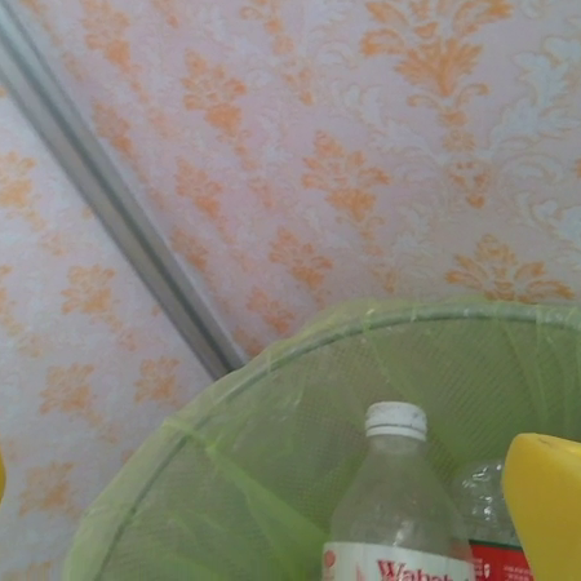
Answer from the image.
<question>What movement along the gripper's own three axes takes its tips to the white-capped bottle at (397,530)? In metres, please. Just the number. Positive means right and down and forward.</question>
<answer>[0.065, 0.132, 0.082]</answer>
<question>What movement along the gripper's own three axes takes its tips to the bin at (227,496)? In metres, please. Just the number. Use signs: + is right and down and forward.</question>
<answer>[-0.013, 0.150, 0.115]</answer>
<question>Find the left/right offset of the white cap relative to the tips of the gripper. In metres, please. Just the number. Use signs: + is right.</question>
<answer>0.072</answer>
